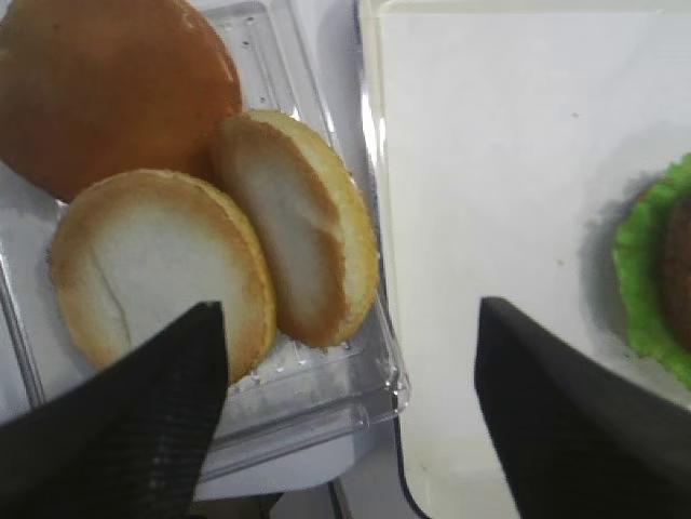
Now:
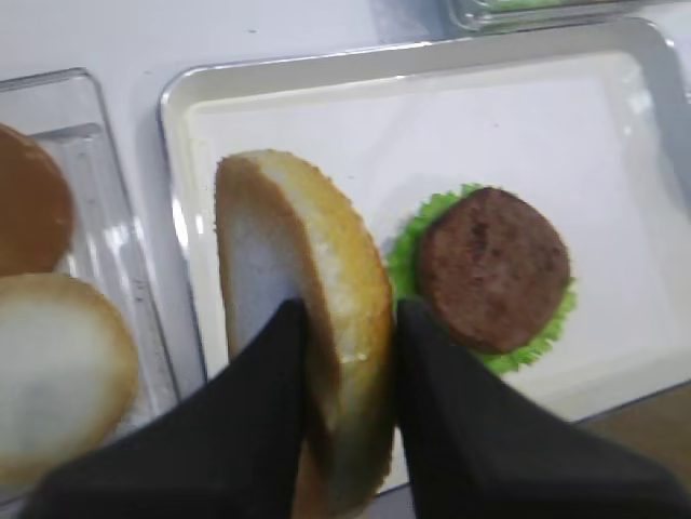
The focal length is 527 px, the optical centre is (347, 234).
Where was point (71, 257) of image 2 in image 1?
hidden
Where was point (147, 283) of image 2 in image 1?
hidden
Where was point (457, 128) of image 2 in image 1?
out of view
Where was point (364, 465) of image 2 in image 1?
moved
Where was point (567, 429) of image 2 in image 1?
on the gripper
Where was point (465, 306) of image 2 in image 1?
out of view
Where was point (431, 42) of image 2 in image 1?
out of view
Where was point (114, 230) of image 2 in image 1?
hidden
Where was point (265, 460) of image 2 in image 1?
on the gripper
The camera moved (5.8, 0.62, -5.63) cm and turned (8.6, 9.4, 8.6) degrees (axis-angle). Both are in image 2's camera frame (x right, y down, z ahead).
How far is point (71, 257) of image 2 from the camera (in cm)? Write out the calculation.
Match in image 1: hidden, so can't triangulate
Depth ≈ 29.3 cm
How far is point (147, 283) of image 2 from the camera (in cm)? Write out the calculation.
Match in image 1: hidden, so can't triangulate
Depth ≈ 29.9 cm
